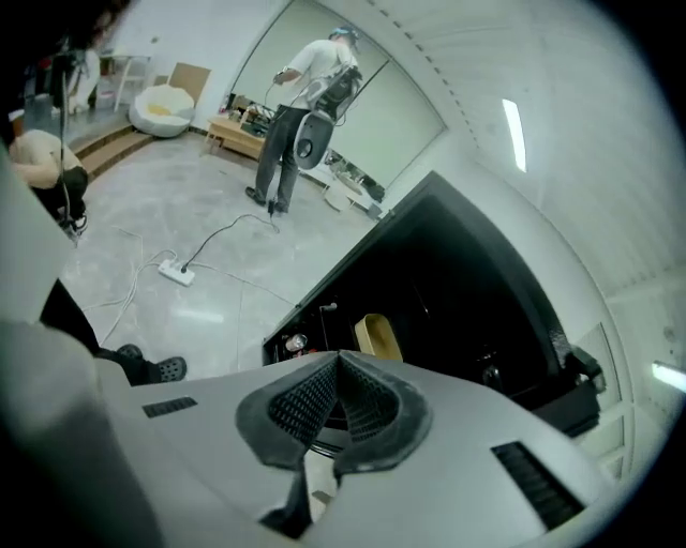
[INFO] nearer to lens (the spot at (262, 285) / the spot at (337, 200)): the spot at (262, 285)
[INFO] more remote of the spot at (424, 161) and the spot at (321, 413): the spot at (424, 161)
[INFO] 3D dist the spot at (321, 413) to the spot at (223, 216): 1.62 m
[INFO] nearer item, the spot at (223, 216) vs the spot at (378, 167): the spot at (223, 216)
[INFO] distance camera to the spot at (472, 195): 2.84 m
